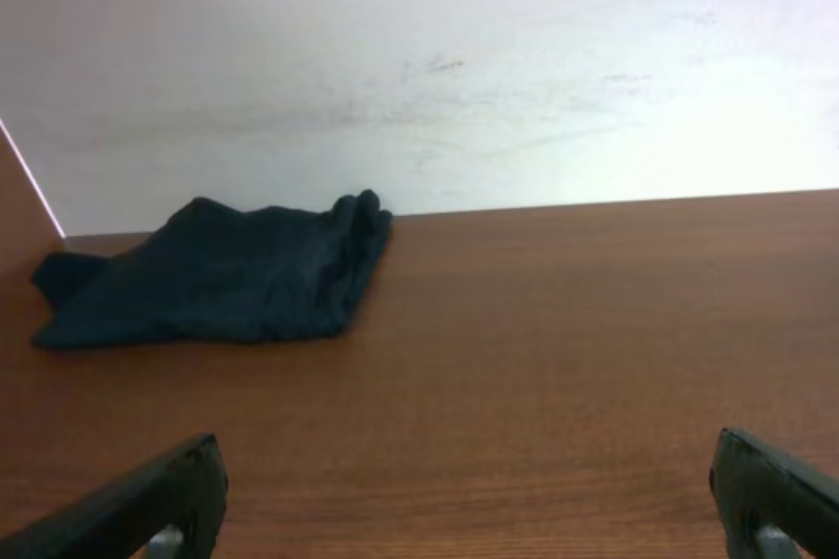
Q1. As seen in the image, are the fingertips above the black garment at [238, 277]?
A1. No.

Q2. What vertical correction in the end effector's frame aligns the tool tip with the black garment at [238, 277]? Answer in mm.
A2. 135 mm down.

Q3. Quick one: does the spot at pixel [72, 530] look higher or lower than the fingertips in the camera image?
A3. Lower.

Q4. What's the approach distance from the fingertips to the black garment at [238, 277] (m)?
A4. 0.358 m.

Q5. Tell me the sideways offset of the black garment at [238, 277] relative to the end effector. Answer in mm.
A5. 222 mm to the left.

